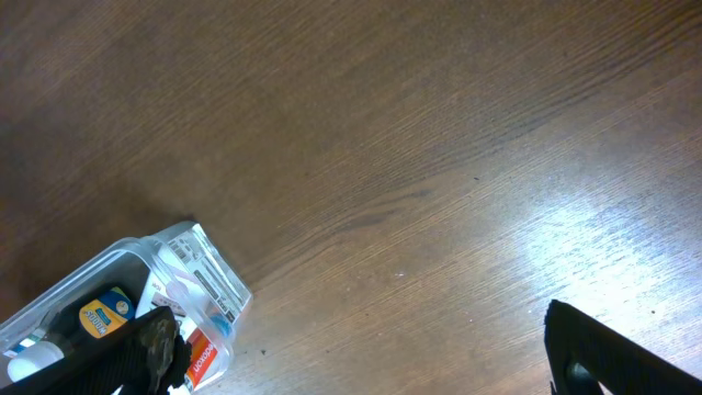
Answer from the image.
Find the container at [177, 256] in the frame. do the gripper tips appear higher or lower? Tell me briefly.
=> In the frame, the gripper tips appear lower than the container at [177, 256].
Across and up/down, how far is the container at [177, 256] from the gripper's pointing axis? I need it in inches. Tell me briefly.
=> Shift 5.6 inches left and 3.8 inches down.
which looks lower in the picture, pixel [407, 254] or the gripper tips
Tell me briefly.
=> In the picture, the gripper tips appear lower than pixel [407, 254].
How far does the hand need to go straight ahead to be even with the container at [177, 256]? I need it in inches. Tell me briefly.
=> 6.9 inches along the approach axis.
